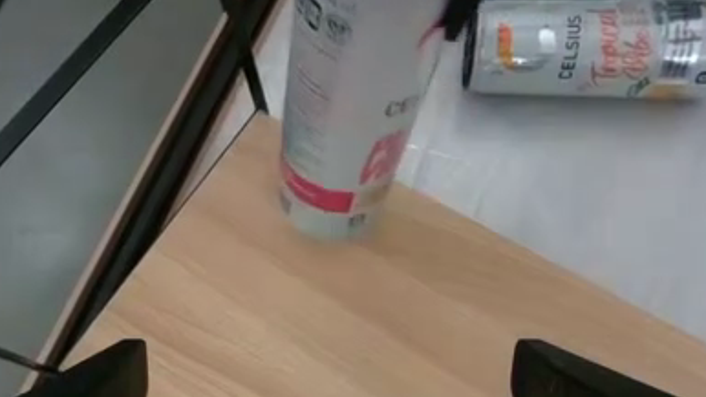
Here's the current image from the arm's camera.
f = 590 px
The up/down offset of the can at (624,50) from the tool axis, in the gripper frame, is 5 centimeters up.
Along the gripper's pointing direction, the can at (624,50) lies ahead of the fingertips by 27 centimeters.
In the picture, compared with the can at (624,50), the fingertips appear lower.
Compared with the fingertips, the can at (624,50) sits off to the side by 20 centimeters to the right.
